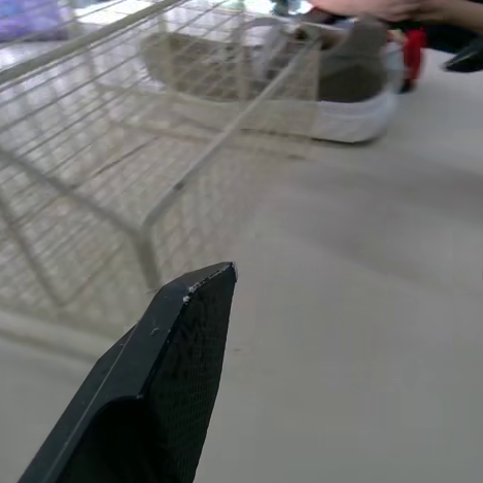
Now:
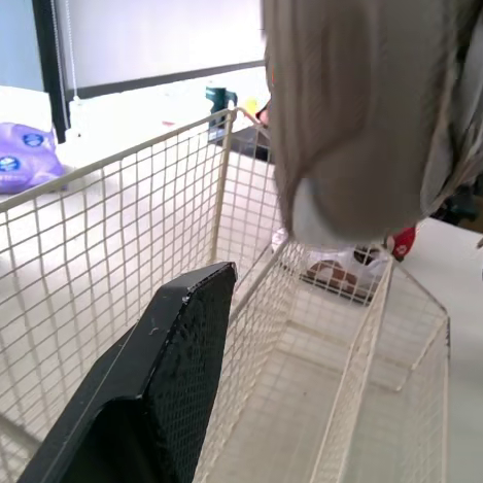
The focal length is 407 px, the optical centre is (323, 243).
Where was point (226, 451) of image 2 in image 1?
[136, 205]
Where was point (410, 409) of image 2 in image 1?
[367, 199]
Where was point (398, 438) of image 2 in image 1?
[338, 218]
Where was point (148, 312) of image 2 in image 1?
on the gripper
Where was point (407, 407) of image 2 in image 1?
[364, 197]
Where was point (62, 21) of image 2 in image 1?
out of view
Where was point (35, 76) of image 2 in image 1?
out of view
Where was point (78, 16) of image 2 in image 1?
out of view
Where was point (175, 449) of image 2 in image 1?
on the gripper
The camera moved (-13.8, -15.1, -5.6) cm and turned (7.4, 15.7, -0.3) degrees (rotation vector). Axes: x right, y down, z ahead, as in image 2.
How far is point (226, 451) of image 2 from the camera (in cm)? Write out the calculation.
Same point in image 1: (136, 205)
Lens distortion: small
Without the rotation = (136, 205) rotated by (-7.4, -15.7, 0.3) degrees = (-22, 254)
Parallax in x = -22 - 226 = -248 px
Pixels from centre = -22 - 323 = -345 px
Depth = (focal length * move right - pixels from centre * move ahead) / parallax = (407 * (-13.8) - (-345) * (-5.6)) / (-248) = (-5616.6 - 1932) / (-248) = -7548.6 / (-248) = 30.4 cm
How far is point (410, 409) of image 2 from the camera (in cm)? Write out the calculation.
Same point in image 1: (367, 199)
Lens distortion: small
Without the rotation = (367, 199) rotated by (-7.4, -15.7, 0.3) degrees = (255, 252)
Parallax in y = 252 - 409 = -157 px
Pixels from centre = 252 - 243 = 9 px
Depth = (focal length * move down - pixels from centre * move ahead) / parallax = (407 * (-15.1) - 9 * (-5.6)) / (-157) = (-6145.7 - (-50.4)) / (-157) = -6095.3 / (-157) = 38.8 cm
